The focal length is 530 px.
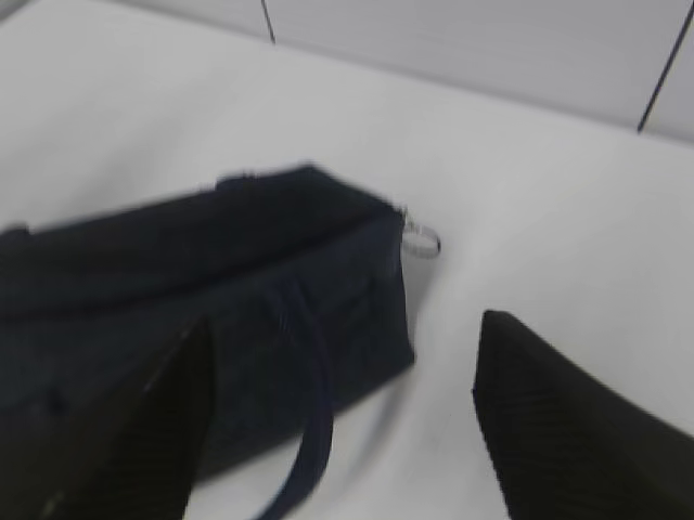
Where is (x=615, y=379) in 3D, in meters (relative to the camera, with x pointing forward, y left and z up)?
(0.361, -0.179, -0.094)

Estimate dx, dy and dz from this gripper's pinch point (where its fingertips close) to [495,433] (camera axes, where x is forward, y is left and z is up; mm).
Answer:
(-13, -31, -14)

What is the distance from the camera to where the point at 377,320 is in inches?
13.44

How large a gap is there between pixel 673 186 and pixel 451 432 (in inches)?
10.84

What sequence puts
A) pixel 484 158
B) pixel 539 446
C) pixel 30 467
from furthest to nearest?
pixel 484 158
pixel 539 446
pixel 30 467

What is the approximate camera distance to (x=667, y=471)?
2.51 inches

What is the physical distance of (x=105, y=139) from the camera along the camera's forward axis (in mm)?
568

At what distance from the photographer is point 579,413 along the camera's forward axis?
0.259 ft

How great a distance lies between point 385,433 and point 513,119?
12.36 inches

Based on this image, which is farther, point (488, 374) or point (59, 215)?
point (59, 215)

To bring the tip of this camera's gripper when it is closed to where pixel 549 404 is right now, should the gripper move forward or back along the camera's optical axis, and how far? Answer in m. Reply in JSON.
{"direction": "back", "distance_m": 0.036}

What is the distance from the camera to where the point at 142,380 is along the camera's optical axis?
0.088 m

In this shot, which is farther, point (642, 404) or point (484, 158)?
point (484, 158)

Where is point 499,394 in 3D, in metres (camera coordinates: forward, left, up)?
(0.106, -0.030, -0.031)

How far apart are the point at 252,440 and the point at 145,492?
0.799 ft

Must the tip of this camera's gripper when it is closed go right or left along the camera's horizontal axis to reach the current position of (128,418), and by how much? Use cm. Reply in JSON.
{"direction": "left", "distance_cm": 3.1}

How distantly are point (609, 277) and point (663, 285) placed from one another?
0.117ft

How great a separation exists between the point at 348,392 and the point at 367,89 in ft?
1.113

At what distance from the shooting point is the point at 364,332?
0.336 metres

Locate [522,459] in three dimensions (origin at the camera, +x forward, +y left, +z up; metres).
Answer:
(0.096, -0.031, -0.039)

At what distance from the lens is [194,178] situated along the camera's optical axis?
519 millimetres

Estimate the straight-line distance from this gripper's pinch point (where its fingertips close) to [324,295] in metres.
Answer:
0.197

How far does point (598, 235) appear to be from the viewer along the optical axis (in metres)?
0.424

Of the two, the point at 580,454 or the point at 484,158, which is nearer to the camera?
the point at 580,454

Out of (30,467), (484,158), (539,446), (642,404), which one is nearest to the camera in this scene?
(30,467)

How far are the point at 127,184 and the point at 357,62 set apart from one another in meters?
0.275

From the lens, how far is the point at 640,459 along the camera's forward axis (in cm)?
6.7
